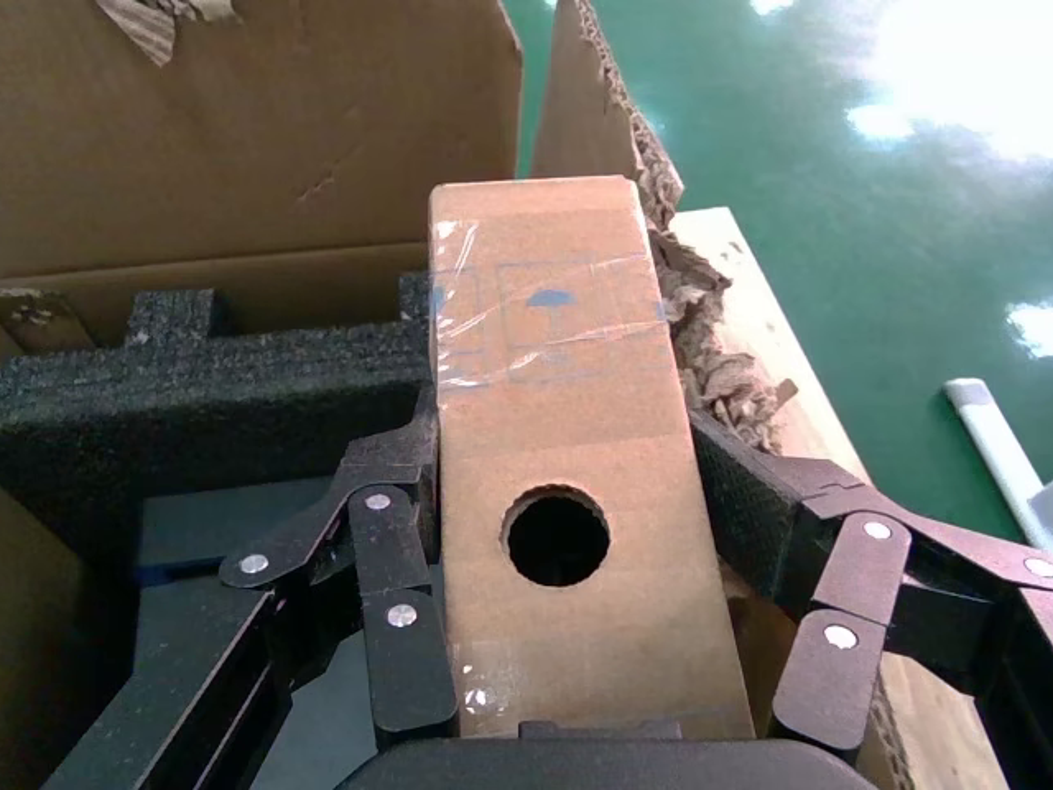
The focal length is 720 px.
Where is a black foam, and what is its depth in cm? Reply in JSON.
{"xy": [199, 410], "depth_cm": 32.8}
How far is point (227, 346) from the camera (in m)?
0.34
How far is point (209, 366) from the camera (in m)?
0.34
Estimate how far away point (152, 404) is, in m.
0.32
